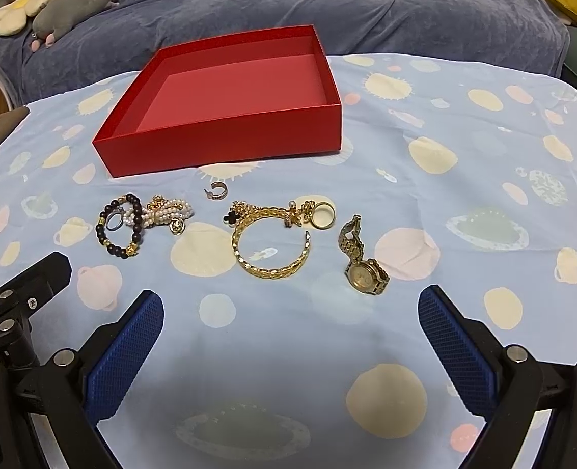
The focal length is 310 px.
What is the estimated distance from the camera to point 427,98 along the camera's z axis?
0.334 meters

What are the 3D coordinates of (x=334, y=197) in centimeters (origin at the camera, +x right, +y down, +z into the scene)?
(3.8, -3.0, 25.4)

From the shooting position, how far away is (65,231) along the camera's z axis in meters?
0.250

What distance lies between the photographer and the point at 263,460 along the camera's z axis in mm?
143

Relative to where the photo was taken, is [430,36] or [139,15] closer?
[430,36]

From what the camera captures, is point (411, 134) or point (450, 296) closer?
point (450, 296)

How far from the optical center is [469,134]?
0.288 meters

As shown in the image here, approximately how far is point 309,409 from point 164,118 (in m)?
0.348

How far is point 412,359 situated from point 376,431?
0.050 m

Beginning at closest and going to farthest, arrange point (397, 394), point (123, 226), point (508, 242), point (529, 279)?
1. point (397, 394)
2. point (529, 279)
3. point (508, 242)
4. point (123, 226)

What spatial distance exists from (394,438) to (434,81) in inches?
16.32

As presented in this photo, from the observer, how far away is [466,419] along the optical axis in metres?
0.142

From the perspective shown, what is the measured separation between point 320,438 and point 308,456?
13 mm

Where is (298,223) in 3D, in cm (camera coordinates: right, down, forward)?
(0.7, -0.8, 24.0)

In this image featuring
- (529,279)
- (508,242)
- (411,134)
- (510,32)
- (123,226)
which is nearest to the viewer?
(529,279)

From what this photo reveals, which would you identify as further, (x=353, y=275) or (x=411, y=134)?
(x=411, y=134)

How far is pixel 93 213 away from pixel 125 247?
0.065 metres

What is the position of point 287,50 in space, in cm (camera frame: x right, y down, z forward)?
(-0.1, -27.1, 40.8)

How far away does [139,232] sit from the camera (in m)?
0.236

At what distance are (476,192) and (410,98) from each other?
0.162 m

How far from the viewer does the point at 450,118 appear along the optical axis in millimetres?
306

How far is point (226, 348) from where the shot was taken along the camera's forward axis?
0.610ft

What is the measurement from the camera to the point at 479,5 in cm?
64.5
